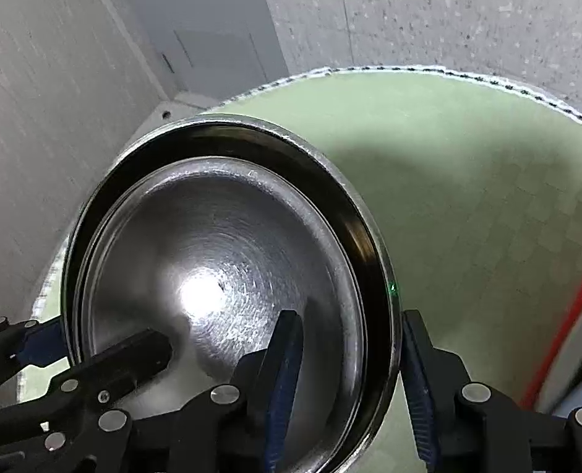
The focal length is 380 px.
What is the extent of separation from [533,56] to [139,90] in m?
1.566

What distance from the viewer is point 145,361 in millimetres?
137

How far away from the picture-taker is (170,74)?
5.237ft

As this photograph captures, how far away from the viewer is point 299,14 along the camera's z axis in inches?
34.25

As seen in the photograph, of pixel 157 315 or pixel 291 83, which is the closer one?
pixel 157 315

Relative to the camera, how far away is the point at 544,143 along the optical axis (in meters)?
0.231

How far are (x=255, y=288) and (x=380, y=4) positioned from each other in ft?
2.624

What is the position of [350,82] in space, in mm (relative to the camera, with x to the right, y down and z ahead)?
(46, -127, 295)

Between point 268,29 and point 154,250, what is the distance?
1049mm

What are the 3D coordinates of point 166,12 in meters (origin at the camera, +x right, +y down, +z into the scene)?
(-0.485, -0.801, 1.172)

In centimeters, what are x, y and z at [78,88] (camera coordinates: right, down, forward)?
(-88.2, -57.6, 129.2)

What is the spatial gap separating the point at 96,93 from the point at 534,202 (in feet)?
5.337

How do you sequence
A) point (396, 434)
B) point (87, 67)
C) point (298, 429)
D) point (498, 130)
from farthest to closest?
point (87, 67) > point (498, 130) > point (396, 434) > point (298, 429)

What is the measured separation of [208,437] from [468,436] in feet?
0.182

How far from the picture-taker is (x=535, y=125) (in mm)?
238

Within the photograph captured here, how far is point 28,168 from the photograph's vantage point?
1253mm

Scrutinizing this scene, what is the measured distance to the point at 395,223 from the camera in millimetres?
251

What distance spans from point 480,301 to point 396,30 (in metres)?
0.754

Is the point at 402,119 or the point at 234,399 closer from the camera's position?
the point at 234,399

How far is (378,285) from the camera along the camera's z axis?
4.73 inches

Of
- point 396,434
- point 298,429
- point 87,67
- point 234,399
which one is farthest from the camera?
point 87,67

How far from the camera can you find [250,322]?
0.148 m

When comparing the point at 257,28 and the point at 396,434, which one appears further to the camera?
the point at 257,28
